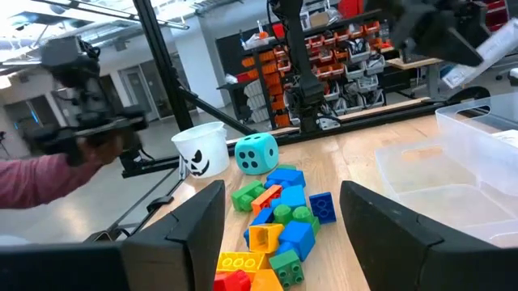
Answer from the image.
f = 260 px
(1) If the picture were mirrored top-to-bottom, would the orange block at 270,194 then sit nearer the bottom edge than the green block at 285,263?
Solution: yes
(2) If the gripper always grabs whichever remaining object is closest to the camera, would it grab the die at 256,150 earlier than the green block at 285,263?
Solution: no
(3) Someone ordered these by distance from the lens, farthest first: the green block at 285,263, then the die at 256,150. Is that wrong or correct?
Solution: wrong
(4) If the picture were flipped upside down, would the orange block at 270,194 be below the die at 256,150?
Solution: no
